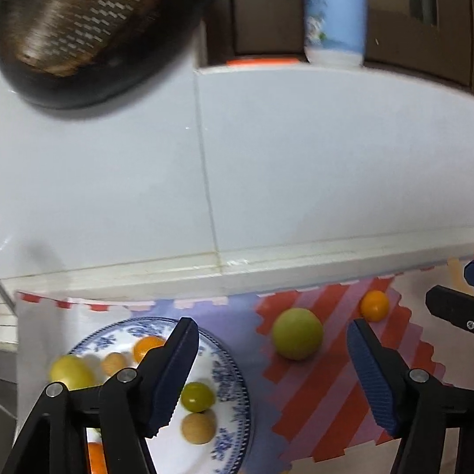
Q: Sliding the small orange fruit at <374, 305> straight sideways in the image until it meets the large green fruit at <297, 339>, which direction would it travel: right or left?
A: Left
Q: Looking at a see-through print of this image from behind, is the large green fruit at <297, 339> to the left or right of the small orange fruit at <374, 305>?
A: Right
